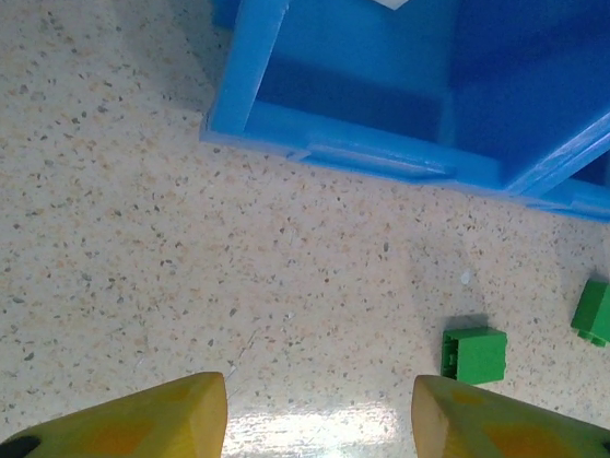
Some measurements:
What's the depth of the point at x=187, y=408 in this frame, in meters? The camera is 0.07 meters from the point at x=187, y=408.
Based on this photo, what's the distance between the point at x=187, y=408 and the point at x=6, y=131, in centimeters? Roughly 17 centimeters.
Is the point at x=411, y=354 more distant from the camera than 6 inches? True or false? True
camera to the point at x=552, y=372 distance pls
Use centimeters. It's 30 centimeters away.
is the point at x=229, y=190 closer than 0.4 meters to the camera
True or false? True
